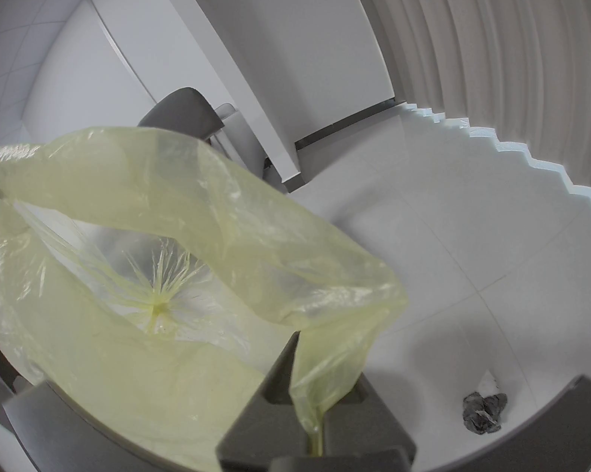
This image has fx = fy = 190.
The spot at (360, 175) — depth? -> About 105.4 cm.
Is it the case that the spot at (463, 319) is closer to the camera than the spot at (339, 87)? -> yes
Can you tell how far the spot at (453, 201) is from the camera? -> The depth is 63.0 cm.
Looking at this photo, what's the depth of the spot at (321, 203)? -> It's roughly 105.8 cm from the lens.
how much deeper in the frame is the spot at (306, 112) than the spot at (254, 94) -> The spot at (306, 112) is farther by 67.8 cm.
